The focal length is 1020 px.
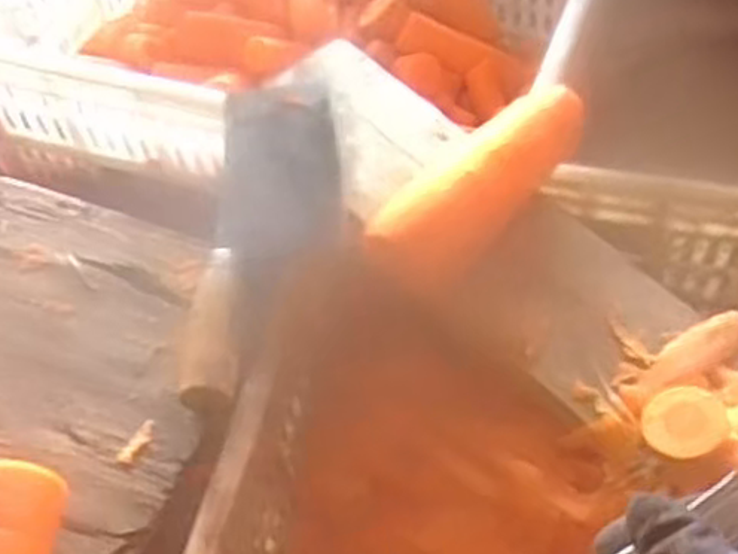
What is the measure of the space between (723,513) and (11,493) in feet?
1.086

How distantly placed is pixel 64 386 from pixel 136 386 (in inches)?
1.62

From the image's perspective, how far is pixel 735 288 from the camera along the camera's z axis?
2.328 feet

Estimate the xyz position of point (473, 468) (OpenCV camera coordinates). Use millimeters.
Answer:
(70, 128, 675)

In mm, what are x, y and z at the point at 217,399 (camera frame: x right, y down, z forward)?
(-82, 67, 564)

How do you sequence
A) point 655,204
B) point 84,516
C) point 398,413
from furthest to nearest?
1. point 398,413
2. point 655,204
3. point 84,516

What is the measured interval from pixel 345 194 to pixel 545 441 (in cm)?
21.4

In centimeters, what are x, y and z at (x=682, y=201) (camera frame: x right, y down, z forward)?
(20.9, -5.0, 66.8)

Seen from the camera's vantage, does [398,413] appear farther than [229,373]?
Yes

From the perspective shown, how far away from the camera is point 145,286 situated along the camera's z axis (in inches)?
24.92

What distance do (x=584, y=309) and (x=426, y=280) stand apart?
93 mm

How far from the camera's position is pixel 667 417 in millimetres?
519

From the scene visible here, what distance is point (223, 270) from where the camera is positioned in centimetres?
60.1

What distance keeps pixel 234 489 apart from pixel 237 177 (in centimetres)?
20.3

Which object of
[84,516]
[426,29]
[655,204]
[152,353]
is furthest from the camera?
[426,29]

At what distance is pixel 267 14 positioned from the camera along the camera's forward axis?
0.960 m

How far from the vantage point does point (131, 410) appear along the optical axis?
58.7 cm

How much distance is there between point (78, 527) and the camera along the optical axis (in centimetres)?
54.2

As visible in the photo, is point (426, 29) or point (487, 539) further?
point (426, 29)

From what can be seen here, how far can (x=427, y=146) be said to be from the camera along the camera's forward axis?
26.35 inches

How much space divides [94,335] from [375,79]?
255 mm

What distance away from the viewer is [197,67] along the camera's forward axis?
91.6 cm

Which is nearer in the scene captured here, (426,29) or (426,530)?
(426,530)
